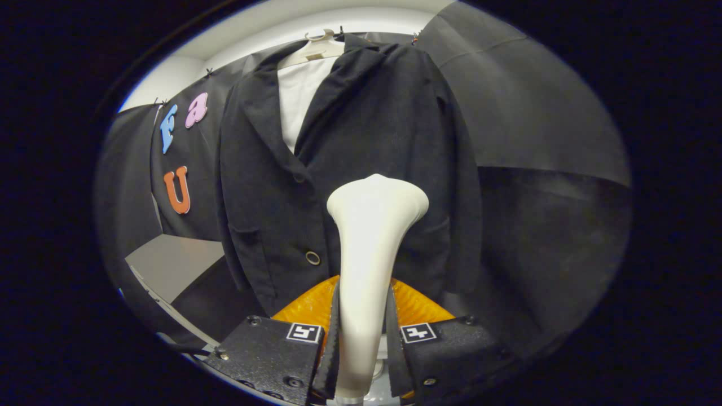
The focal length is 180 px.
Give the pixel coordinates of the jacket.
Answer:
(361, 129)

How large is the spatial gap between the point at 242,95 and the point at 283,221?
0.854 feet

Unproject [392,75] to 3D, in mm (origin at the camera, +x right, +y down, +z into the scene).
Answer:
(39, -215, 196)

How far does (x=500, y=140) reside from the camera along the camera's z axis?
0.977ft

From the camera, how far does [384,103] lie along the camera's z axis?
0.202m

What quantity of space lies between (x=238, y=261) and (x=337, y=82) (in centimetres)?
36.3

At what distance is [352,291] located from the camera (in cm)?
10.5

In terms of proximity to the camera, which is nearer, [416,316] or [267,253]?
[416,316]

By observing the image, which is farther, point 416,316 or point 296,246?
point 296,246

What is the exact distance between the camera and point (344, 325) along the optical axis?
91 mm

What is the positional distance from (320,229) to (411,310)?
0.150m

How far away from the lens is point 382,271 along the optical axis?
0.113 meters

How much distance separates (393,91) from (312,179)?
176 mm

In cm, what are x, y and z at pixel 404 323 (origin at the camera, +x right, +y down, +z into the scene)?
(2.0, 7.2, 7.5)

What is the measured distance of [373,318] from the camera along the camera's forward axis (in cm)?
9.5

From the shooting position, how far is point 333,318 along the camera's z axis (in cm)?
8.0

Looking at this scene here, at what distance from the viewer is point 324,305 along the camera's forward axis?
93mm

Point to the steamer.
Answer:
(369, 248)
